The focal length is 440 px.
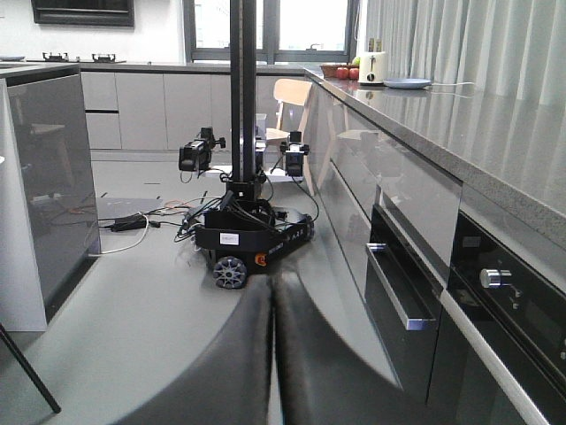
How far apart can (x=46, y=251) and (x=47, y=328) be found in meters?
0.288

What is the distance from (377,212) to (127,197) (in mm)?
2180

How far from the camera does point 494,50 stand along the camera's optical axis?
6.382 feet

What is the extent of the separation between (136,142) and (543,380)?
158.59 inches

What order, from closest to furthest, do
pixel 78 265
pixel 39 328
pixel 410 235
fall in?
1. pixel 410 235
2. pixel 39 328
3. pixel 78 265

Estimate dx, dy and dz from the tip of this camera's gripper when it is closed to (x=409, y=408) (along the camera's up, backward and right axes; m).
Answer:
(0.000, 0.059, 0.019)

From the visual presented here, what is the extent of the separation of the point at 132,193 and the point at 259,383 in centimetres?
333.2

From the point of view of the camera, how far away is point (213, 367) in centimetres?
7.4

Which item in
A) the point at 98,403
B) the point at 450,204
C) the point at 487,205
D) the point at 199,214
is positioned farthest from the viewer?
the point at 199,214

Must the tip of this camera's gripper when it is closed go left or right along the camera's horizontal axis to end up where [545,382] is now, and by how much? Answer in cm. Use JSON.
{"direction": "right", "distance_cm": 36.9}

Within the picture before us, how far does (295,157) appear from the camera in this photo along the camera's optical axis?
2.120 metres

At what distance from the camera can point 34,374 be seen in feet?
4.092

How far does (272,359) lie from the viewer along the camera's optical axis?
0.347 feet

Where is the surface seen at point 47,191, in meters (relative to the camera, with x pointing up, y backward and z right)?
(0.005, -1.681, -0.859)

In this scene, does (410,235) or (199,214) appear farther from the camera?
(199,214)

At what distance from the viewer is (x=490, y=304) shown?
2.469 feet

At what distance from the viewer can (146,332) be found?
1652mm

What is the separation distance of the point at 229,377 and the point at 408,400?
2.7 centimetres

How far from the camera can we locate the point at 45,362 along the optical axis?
149.5cm

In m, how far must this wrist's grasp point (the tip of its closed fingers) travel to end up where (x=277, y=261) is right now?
2.127

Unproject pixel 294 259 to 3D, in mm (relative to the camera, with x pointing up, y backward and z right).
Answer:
(-345, -2254, 116)

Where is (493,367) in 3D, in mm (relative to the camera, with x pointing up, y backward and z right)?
(-272, -689, 346)

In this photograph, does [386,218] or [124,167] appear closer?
[386,218]

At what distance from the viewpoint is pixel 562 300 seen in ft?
1.884

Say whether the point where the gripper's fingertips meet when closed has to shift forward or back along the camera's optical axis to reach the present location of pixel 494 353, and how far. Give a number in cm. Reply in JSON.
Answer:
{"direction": "forward", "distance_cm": 57.5}

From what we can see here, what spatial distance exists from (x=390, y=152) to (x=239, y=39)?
986mm

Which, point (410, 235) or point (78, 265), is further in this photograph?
point (78, 265)
